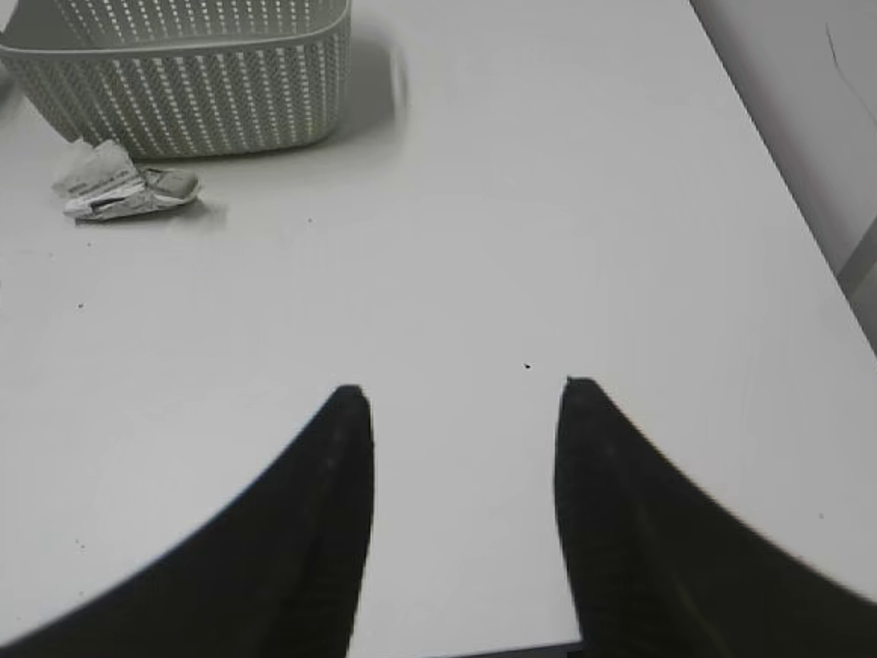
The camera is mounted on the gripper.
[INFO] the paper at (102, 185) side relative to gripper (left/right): left
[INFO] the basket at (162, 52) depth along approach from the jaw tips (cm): 32.1
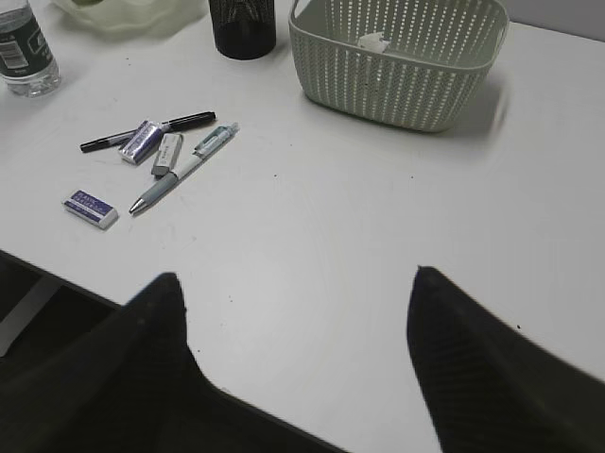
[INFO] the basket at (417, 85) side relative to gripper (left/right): right
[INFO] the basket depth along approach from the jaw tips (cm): 33.7
